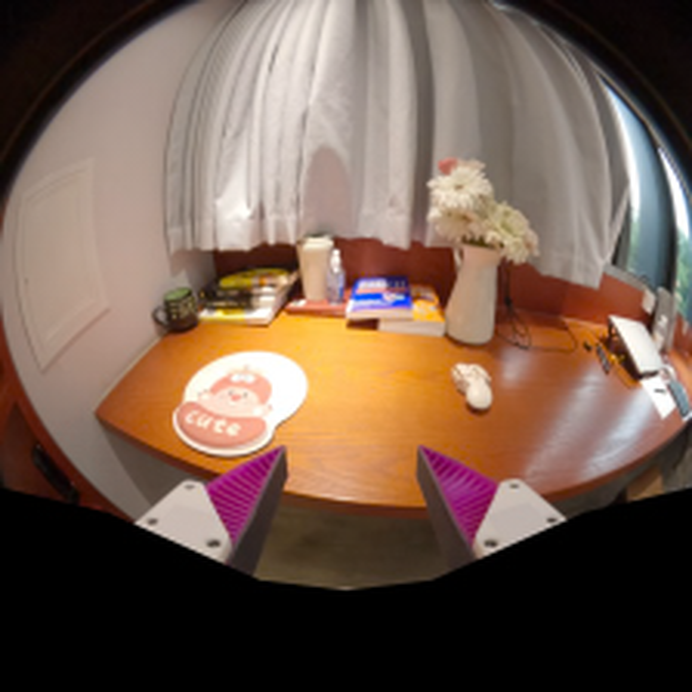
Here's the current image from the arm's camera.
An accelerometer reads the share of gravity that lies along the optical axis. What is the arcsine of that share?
34 deg
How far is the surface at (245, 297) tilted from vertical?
35 deg
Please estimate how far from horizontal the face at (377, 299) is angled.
6 deg
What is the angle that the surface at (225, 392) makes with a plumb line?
88 deg
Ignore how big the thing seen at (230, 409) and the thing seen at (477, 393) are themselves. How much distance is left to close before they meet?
26.0 cm
